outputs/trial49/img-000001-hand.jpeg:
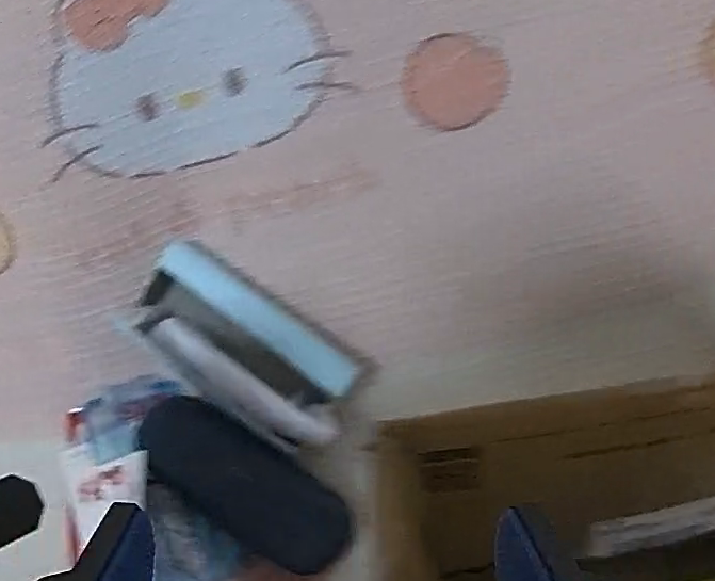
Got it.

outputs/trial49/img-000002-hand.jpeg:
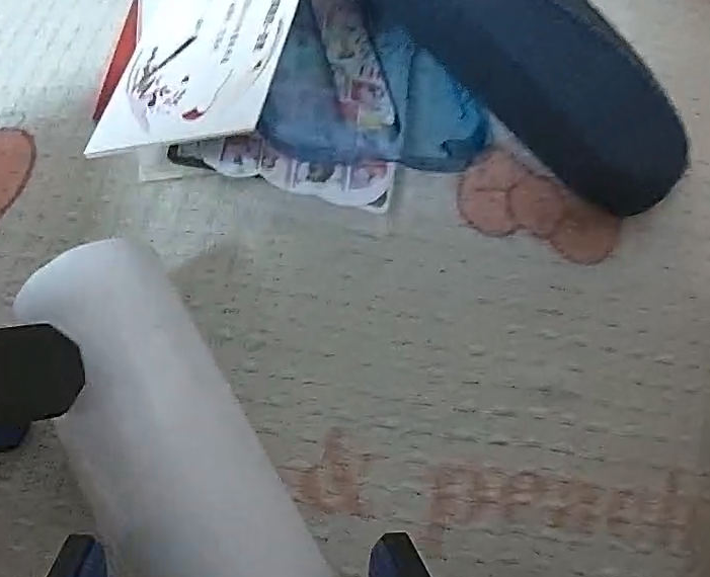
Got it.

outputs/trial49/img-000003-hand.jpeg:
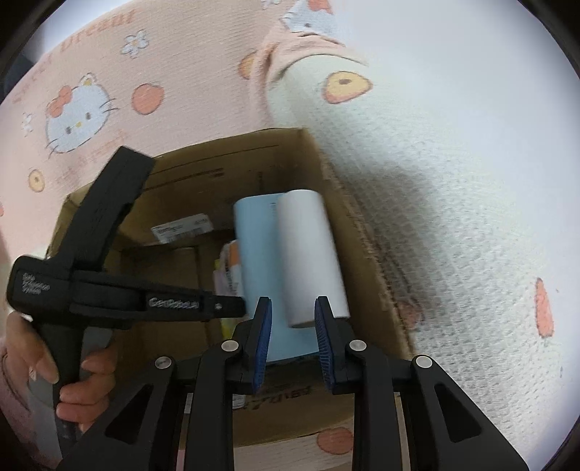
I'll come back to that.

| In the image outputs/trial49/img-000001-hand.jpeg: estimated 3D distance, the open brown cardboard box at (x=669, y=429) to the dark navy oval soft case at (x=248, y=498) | 27.7 cm |
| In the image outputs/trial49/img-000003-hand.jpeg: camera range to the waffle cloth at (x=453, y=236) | 11.5 cm |
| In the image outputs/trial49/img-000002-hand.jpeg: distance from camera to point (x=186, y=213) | 21.4 cm |
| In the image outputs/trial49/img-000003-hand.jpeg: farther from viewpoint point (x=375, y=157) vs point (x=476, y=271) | point (x=375, y=157) |
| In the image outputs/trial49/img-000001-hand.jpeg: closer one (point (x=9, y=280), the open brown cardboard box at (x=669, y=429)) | the open brown cardboard box at (x=669, y=429) |
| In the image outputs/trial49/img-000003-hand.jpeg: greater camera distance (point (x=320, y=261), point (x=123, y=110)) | point (x=123, y=110) |
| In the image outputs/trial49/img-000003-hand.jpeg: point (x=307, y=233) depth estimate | 16.1 cm |
